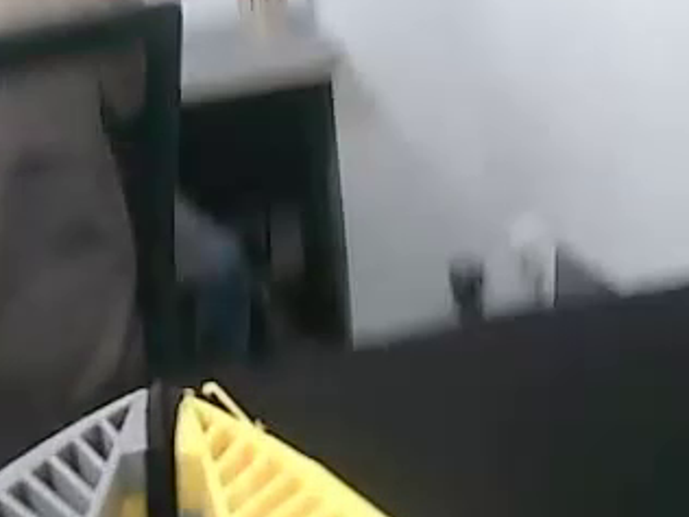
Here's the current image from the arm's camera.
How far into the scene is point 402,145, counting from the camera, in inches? About 74.7 in.
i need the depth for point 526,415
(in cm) Point 526,415 sits about 73.8 cm away.
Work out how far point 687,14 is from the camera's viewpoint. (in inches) It's 51.1 in away.
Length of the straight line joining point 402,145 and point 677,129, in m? Roughly 0.624 m.
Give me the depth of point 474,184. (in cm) Looks like 194.4 cm.
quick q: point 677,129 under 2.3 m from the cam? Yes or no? yes
